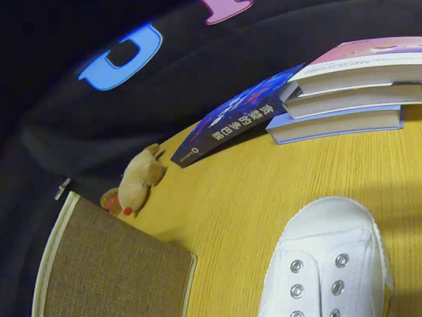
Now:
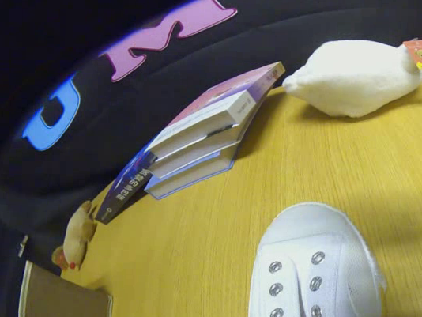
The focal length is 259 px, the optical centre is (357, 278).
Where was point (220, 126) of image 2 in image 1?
[416, 79]
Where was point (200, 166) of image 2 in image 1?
[359, 116]
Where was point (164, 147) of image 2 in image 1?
[318, 82]
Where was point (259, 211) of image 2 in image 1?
out of view
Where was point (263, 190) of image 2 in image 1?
out of view
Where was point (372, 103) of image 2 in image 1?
out of view
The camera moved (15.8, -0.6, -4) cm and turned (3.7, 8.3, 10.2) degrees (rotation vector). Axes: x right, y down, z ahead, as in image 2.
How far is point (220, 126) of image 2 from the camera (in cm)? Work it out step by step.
In image 1: (416, 79)
Lens distortion: too large to triangulate
Estimated depth ≈ 23.0 cm
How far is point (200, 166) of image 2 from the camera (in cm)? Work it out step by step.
In image 1: (359, 116)
Lens distortion: too large to triangulate
Estimated depth ≈ 28.3 cm
